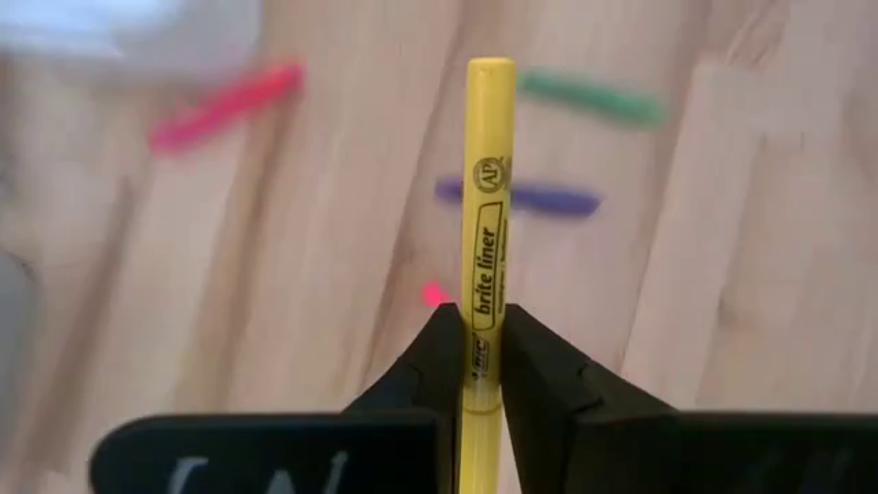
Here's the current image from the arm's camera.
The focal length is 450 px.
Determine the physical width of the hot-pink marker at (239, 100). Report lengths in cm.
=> roughly 1.8 centimeters
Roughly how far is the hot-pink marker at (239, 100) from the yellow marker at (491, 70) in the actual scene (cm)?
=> roughly 20.1 centimeters
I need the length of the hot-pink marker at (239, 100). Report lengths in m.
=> roughly 0.090 meters
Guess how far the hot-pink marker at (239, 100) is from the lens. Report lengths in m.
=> roughly 0.234 meters
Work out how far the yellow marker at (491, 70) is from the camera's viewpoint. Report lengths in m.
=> roughly 0.078 meters
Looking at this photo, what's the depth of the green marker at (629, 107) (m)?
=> roughly 0.251 meters
